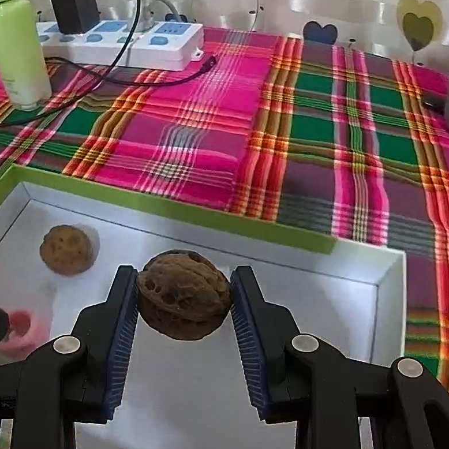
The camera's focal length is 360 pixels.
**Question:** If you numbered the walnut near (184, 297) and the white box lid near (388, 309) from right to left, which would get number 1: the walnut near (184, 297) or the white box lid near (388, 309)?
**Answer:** the white box lid

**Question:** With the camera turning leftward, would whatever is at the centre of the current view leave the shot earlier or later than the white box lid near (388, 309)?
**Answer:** later

